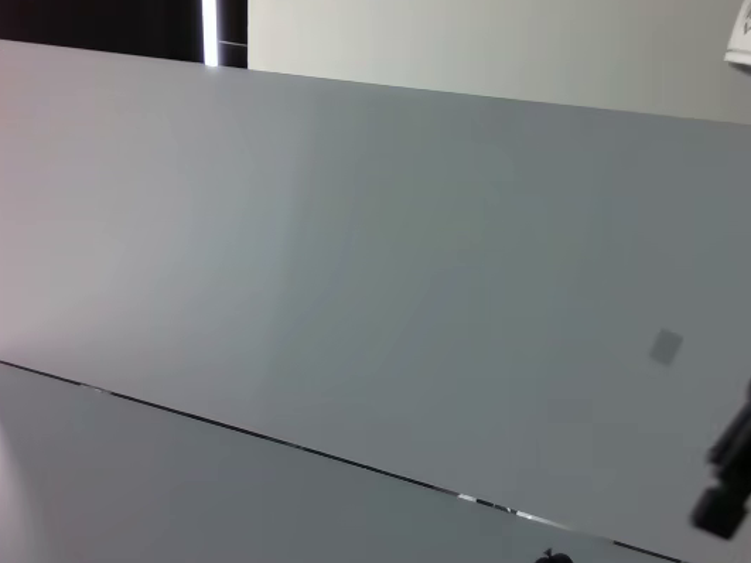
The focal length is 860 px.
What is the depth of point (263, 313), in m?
0.921
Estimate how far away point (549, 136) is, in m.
0.784
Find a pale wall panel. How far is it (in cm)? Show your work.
Pixel: (381, 293)
Edge pixels: (379, 469), (422, 91)
Size in pixels = sqrt((422 - 379)**2 + (469 - 91)**2) = 380 px
Actual size ~ 38.9 cm
Distance from the camera = focal length * actual size / size in pixels = 860 * 38.9 / 380 = 88.0 cm
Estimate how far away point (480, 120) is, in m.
0.804
